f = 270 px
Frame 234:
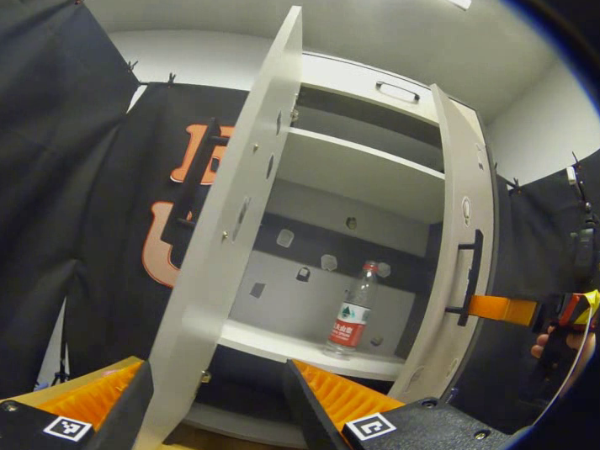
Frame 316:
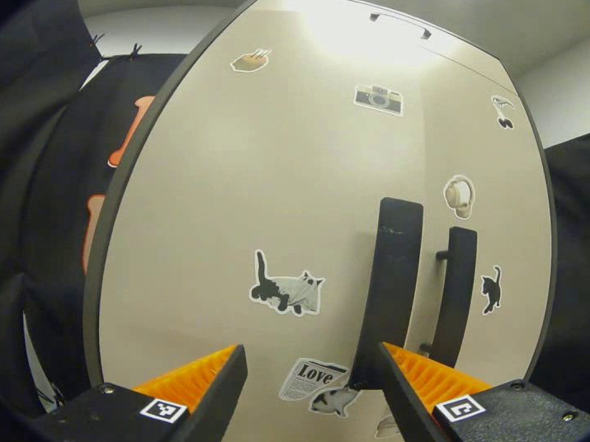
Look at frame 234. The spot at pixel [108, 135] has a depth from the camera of 808 millimeters.
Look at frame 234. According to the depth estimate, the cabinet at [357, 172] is 618 millimeters from the camera.
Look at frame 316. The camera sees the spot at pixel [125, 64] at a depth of 743 millimeters.
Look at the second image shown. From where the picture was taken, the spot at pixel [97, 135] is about 652 millimeters away.
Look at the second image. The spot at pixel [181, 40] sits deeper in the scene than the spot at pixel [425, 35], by 541 millimeters.
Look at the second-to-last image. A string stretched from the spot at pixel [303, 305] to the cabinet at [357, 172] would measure 402 millimeters.
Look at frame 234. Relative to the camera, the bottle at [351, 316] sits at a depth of 502 millimeters.
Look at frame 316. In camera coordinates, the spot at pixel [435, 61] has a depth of 303 millimeters.
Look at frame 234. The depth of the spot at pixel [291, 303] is 685 millimeters.
